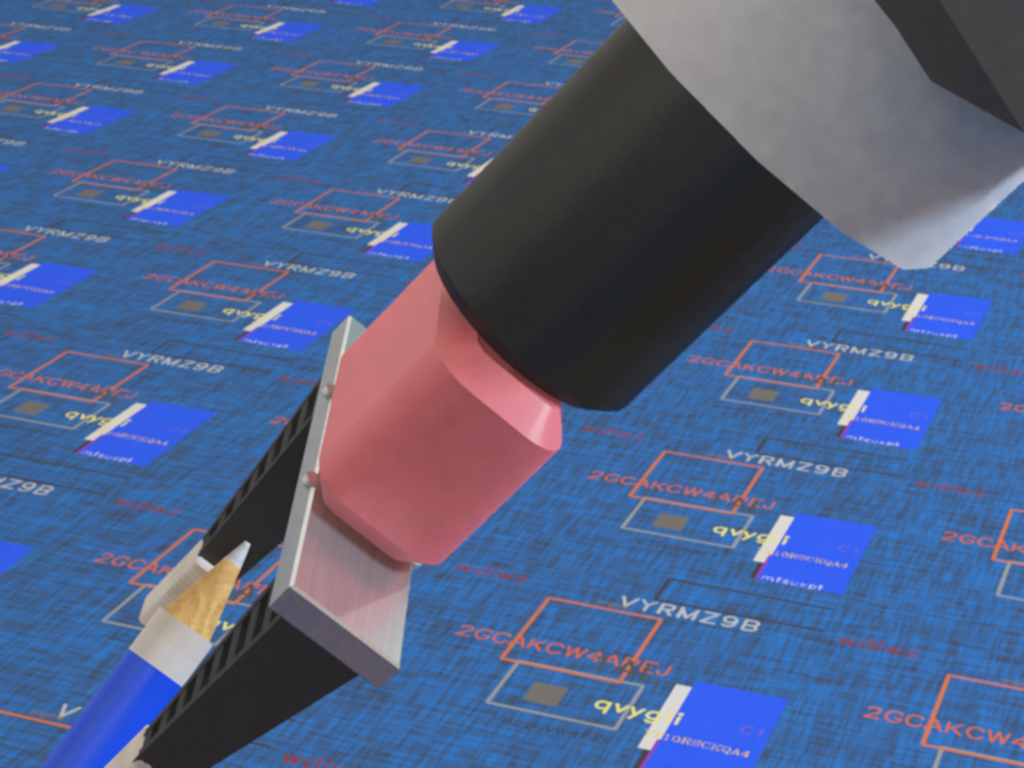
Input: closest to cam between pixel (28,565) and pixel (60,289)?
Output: Pixel (28,565)
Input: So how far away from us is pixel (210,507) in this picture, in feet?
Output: 4.4 feet
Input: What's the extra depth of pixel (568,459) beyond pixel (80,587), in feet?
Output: 0.6 feet
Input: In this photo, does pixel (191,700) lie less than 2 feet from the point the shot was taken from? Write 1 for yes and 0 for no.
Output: 1
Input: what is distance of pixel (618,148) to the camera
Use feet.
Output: 1.1 feet
